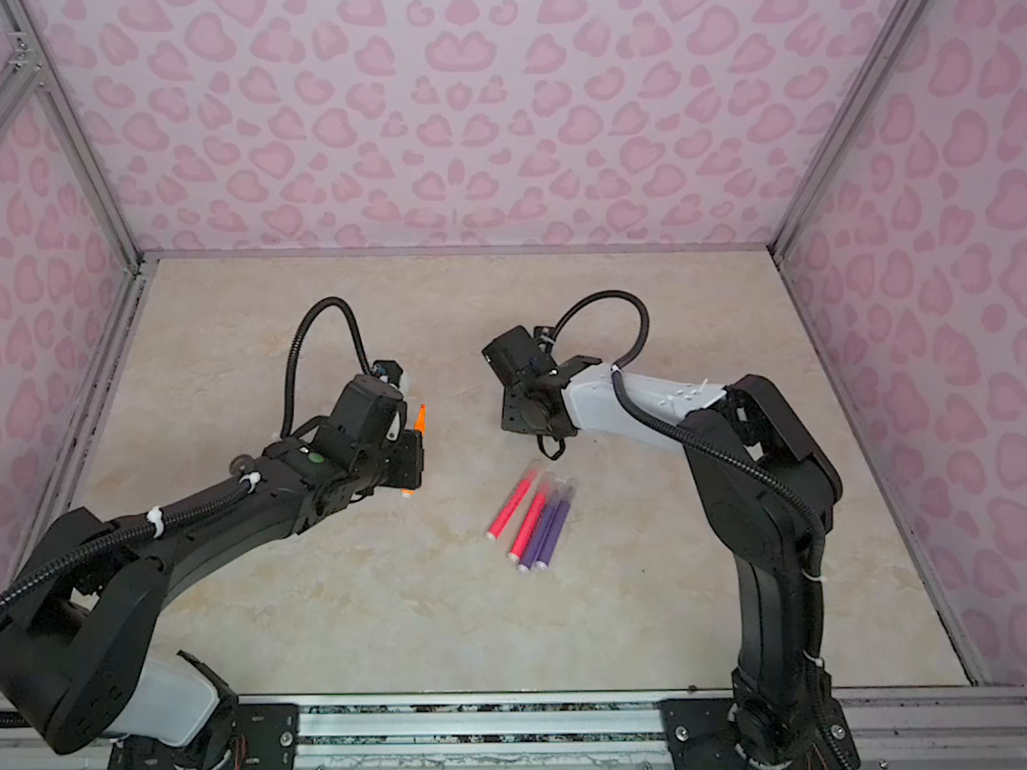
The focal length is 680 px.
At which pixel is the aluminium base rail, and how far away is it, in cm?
(682, 739), 74.6 cm
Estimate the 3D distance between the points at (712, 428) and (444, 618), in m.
0.460
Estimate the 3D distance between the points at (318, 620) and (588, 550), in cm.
35.4
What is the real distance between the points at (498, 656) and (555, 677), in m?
0.069
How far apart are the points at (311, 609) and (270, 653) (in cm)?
6.6
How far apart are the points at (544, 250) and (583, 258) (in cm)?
7.3
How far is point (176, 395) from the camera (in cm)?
105.0
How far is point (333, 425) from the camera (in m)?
0.688
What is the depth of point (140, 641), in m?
0.450
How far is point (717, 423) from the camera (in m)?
0.543
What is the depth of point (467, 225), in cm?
123.0
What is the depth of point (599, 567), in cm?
87.3
